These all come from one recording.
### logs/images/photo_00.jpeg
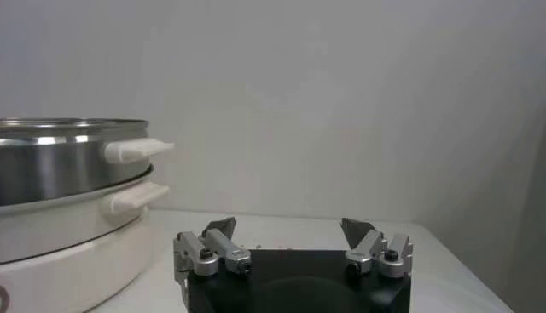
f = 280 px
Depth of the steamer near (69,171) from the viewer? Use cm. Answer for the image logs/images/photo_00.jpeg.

28.5cm

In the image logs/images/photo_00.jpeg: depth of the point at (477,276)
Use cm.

62.3cm

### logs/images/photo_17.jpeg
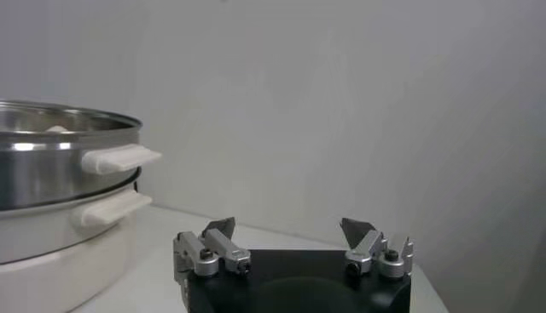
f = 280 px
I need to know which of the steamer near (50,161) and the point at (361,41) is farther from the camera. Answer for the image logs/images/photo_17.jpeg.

the point at (361,41)

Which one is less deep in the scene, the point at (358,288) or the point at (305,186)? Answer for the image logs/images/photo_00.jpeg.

the point at (358,288)

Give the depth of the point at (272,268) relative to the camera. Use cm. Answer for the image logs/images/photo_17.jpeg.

15.1cm

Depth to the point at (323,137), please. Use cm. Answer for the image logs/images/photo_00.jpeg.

60.4cm

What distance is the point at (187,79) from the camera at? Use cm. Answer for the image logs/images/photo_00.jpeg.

62.4cm

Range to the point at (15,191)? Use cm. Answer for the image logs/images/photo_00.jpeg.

25.9cm

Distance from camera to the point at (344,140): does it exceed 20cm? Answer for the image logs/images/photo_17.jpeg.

yes

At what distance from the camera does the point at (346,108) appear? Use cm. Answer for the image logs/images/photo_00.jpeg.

58.8cm

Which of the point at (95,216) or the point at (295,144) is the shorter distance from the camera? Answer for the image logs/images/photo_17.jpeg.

the point at (95,216)

